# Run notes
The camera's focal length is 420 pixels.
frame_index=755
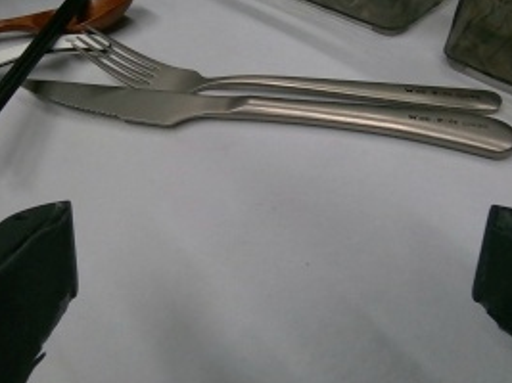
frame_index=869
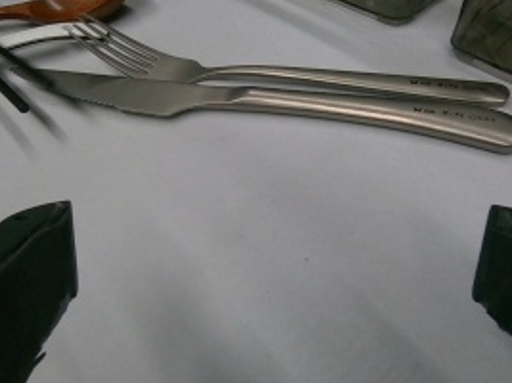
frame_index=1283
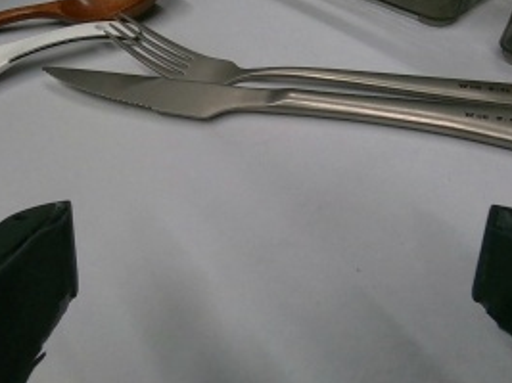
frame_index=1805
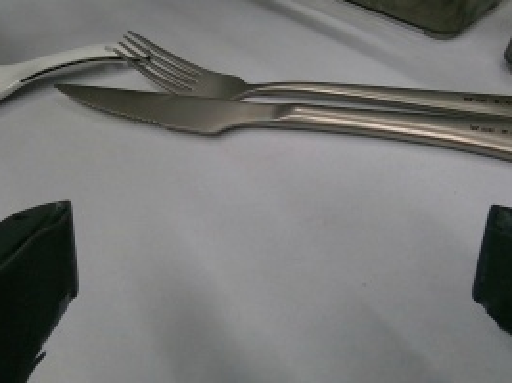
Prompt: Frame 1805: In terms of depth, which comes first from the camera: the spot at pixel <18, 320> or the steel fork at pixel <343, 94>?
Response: spot at pixel <18, 320>

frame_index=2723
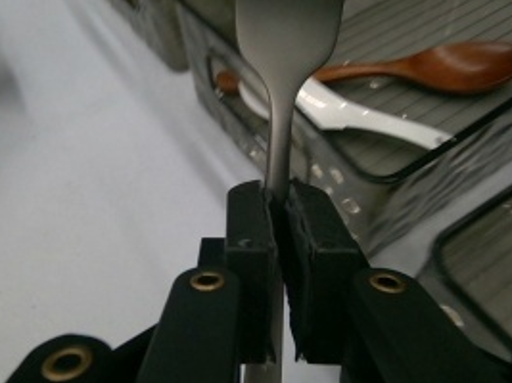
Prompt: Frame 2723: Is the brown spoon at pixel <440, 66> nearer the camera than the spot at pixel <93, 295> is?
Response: No.

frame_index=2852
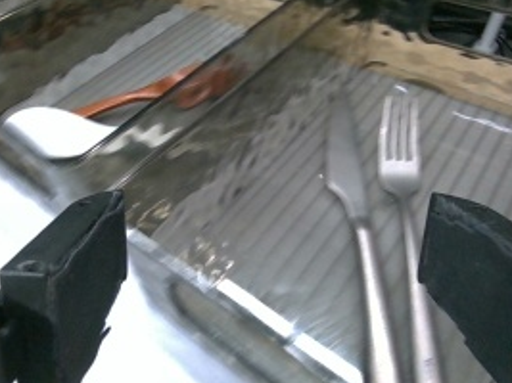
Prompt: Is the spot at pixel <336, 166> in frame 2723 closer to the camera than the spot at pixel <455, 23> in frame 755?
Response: Yes.

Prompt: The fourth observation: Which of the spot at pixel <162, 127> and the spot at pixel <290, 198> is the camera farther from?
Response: spot at pixel <162, 127>

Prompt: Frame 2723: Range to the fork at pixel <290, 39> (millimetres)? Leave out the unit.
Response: 93

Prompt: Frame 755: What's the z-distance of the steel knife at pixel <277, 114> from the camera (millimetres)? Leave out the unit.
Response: 177

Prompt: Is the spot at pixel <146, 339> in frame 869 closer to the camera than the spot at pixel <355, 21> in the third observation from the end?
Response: Yes.

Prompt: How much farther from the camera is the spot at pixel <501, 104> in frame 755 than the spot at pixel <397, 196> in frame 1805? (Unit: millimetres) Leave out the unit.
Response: 25

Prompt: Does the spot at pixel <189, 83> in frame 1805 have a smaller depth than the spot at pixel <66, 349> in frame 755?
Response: No.

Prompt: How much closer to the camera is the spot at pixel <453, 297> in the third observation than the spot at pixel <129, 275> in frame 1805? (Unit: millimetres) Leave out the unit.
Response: 21

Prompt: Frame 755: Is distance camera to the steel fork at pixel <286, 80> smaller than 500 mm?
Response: Yes.

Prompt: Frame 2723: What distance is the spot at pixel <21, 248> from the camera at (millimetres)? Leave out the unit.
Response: 215

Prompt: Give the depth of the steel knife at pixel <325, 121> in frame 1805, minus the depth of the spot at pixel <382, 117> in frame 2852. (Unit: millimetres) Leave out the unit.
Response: -115

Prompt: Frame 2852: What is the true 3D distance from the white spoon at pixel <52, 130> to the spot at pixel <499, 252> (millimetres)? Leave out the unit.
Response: 266

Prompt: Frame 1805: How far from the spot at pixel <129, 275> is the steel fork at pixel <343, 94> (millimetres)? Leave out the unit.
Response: 115

